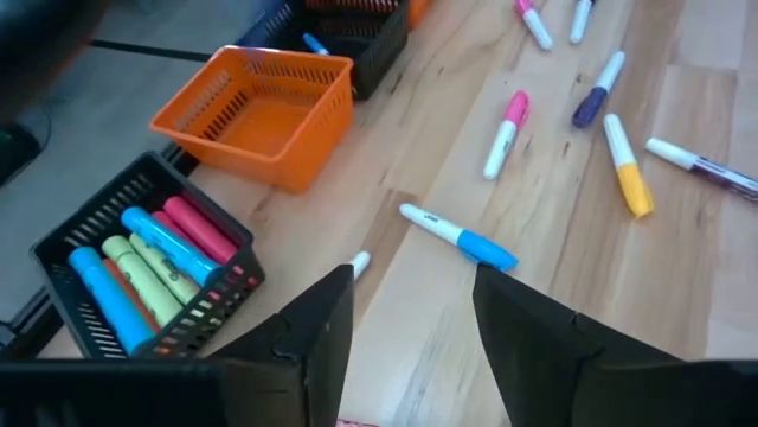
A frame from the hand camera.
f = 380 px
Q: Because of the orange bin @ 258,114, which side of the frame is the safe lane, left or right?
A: Right.
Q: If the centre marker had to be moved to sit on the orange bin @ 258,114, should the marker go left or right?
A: Left.
